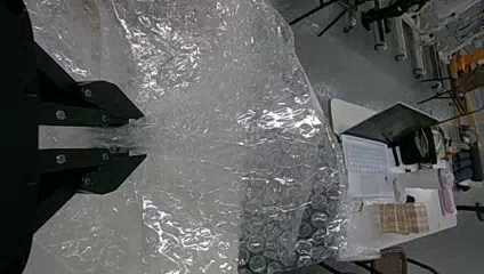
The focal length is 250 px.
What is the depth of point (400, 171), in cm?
119.4
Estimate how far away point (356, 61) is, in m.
2.690
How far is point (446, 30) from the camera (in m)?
4.009
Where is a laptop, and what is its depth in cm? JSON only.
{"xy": [369, 137], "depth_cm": 102.7}
